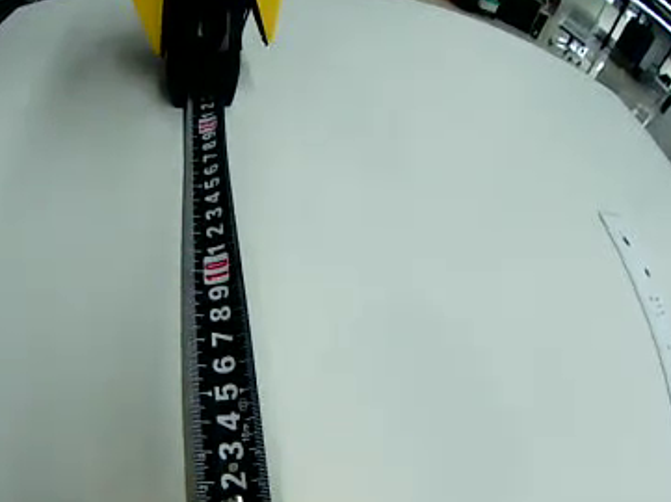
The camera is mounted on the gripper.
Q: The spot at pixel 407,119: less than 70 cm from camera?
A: yep
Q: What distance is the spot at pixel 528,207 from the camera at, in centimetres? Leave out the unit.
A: 25.8
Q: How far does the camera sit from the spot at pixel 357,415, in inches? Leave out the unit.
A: 5.6
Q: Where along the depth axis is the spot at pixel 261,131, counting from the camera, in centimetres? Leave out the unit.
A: 22.6
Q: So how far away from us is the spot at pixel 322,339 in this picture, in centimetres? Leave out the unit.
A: 15.7
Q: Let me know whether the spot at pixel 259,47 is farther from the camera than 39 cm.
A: nope
